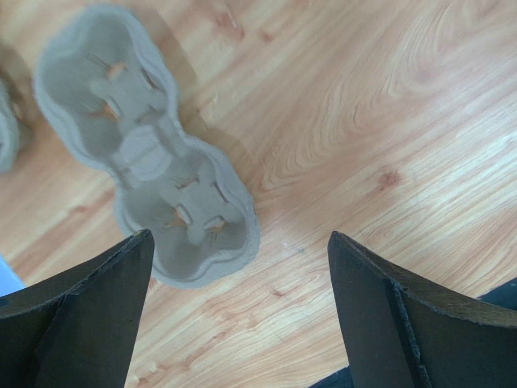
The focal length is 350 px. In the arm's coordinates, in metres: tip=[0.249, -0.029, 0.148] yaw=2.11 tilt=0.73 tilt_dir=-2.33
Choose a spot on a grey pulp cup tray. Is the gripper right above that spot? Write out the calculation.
Grey pulp cup tray: pixel (144, 153)
Where the gripper would land: (282, 190)
Offset right in the image ≈ -0.097 m
Offset up in the image ≈ 0.030 m
Image right, in the arm's axes = (cos(yaw), sin(yaw)) = (cos(2.11), sin(2.11)) = (-0.513, 0.858)
Image up, in the arm's axes = (-sin(yaw), cos(yaw)) = (-0.858, -0.513)
Move = offset right × image right + offset up × image up = -0.097 × (-0.513, 0.858) + 0.030 × (-0.858, -0.513) = (0.024, -0.099) m
Target = tip + move = (0.249, -0.029) + (0.024, -0.099) = (0.273, -0.128) m
Length of the move = √(0.024² + (-0.099)²) = 0.102 m
Lined up (within 0.02 m)? 0.102 ≥ 0.02, so no
